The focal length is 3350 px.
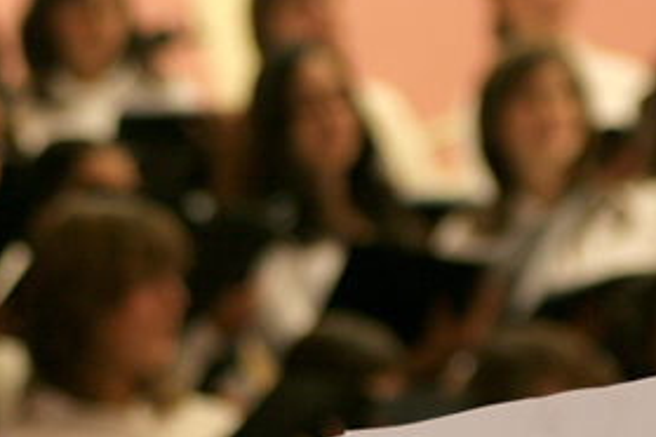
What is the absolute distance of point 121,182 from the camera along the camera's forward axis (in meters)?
4.67

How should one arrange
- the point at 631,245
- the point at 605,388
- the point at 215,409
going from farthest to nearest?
the point at 631,245
the point at 215,409
the point at 605,388

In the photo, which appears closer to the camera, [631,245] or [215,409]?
[215,409]

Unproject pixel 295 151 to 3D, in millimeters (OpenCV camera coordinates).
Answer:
(-50, -102, 5127)

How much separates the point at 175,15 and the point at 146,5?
0.37 ft

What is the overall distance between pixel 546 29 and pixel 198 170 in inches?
46.8

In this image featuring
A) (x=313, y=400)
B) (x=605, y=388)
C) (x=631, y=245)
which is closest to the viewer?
(x=605, y=388)

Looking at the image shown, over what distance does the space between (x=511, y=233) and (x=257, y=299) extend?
573 mm

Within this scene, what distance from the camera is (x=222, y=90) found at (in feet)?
32.3

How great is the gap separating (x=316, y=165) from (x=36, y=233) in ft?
3.74

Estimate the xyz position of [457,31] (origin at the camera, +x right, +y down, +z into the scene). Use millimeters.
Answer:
(402, -581, 10457)

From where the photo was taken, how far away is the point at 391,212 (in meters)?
5.24

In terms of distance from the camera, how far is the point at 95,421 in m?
4.04

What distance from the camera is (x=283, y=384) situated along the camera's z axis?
3.66m

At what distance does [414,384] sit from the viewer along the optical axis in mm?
4410

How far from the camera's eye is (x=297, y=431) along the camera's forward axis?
3347mm

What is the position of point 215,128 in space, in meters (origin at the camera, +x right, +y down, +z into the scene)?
(-0.18, -0.14, 5.28)

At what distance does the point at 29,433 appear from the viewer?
3.99 m

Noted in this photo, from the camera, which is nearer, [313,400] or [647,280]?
[313,400]

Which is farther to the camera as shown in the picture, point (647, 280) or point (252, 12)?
point (252, 12)

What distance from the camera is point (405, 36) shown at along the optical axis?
412 inches

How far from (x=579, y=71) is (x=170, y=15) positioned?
438cm

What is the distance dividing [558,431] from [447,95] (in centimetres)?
920
